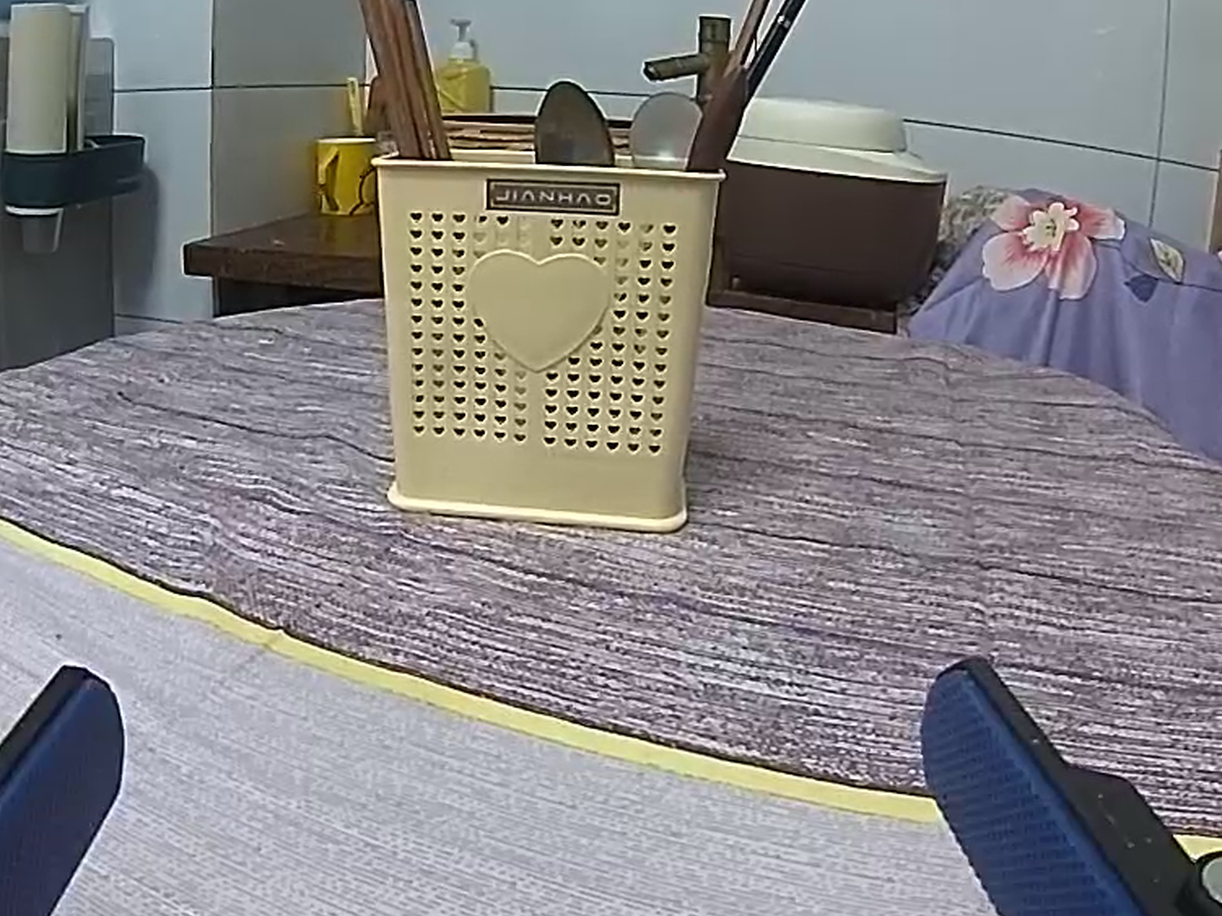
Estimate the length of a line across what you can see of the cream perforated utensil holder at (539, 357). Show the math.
True size ~ 12.9 cm
Edges: (387, 328), (697, 353)
Apparent size = sqrt((697 - 387)**2 + (353 - 328)**2) = 311 px
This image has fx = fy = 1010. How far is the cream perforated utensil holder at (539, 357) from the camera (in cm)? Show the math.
Depth = focal length * true size / apparent size = 1010 * 12.9 / 311 = 41.9 cm
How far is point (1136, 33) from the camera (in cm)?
112.3
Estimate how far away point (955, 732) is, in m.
0.10
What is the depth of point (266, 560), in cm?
39.2
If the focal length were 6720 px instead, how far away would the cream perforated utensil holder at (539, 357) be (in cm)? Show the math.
Depth = focal length * true size / apparent size = 6720 * 12.9 / 311 = 278.7 cm
